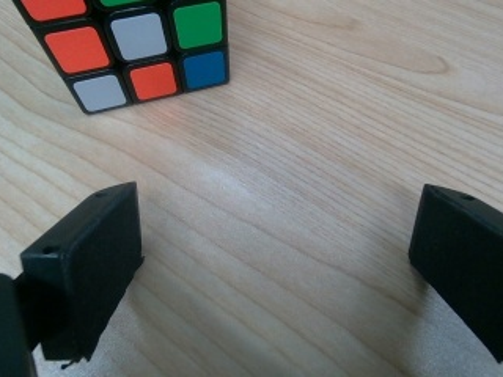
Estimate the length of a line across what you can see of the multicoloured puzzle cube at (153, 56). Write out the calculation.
Physical size ≈ 5.5 cm
Endpoints: (49, 56), (227, 56)
Size in the image = 227 − 49 = 178 px
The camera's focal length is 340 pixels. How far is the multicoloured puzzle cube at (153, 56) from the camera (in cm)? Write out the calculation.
Distance from the camera = focal length × physical size / size in the image = 340 × 5.5 / 178 = 10.5 cm
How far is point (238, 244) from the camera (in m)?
0.102
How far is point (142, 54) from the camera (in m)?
0.108
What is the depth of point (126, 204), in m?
0.077
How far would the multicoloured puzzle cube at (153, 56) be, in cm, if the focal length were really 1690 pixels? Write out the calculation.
Distance from the camera = focal length × physical size / size in the image = 1690 × 5.5 / 178 = 52.2 cm
